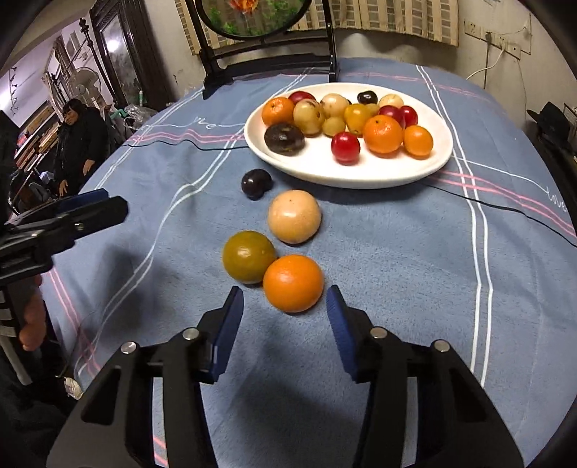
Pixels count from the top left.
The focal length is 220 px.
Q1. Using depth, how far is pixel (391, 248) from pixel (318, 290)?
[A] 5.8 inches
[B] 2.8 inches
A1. [B] 2.8 inches

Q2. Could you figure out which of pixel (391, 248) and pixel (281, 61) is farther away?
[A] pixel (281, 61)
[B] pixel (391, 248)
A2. [A] pixel (281, 61)

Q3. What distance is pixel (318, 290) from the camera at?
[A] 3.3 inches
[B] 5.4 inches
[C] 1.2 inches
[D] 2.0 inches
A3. [B] 5.4 inches

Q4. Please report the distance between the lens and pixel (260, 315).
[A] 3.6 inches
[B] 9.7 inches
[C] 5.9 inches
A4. [C] 5.9 inches

